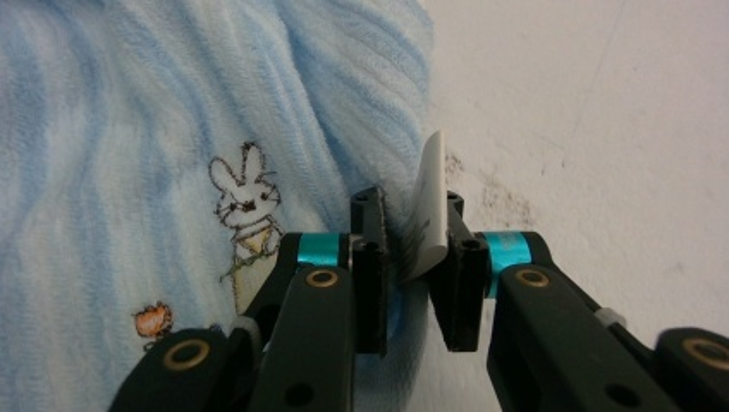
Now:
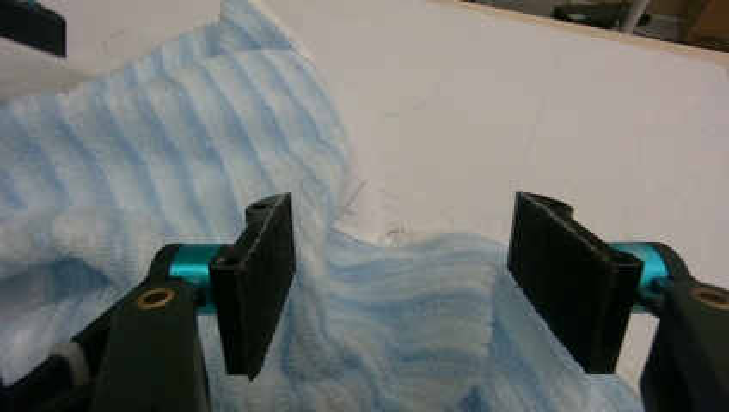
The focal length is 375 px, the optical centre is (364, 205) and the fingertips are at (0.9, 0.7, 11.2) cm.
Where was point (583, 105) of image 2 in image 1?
[673, 18]
